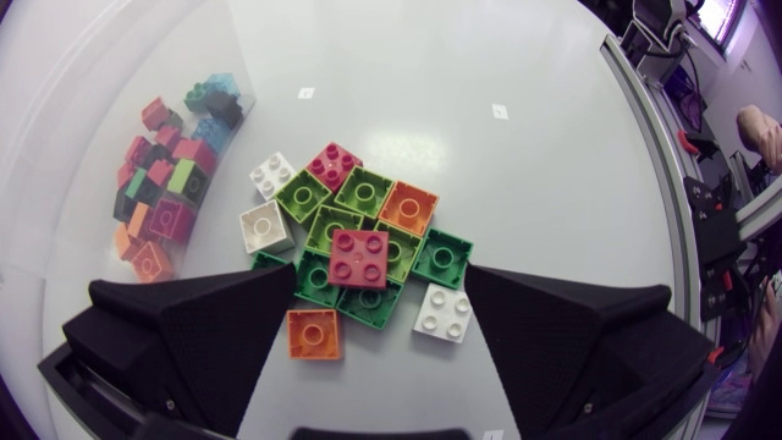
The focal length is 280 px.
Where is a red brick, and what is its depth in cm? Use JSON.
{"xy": [358, 258], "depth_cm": 14.7}
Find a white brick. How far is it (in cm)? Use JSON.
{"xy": [442, 311], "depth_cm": 15.6}
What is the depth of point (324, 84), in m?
0.27
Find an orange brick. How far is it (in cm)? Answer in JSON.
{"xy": [315, 333], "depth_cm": 15.6}
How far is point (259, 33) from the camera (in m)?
0.33
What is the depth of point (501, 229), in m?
0.20
